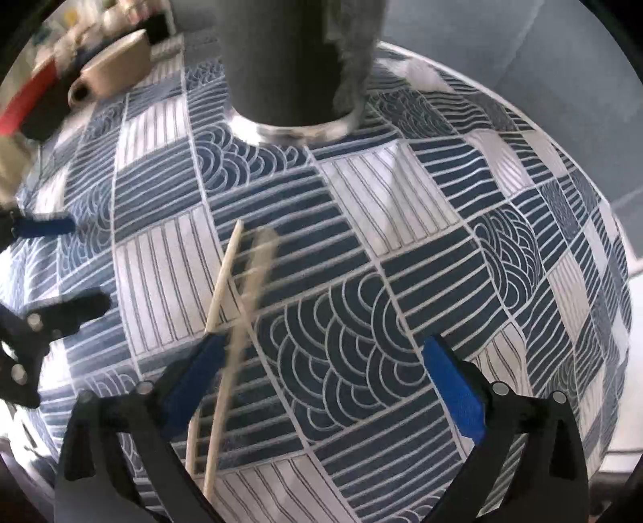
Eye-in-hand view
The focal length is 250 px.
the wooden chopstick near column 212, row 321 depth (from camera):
11.5 cm
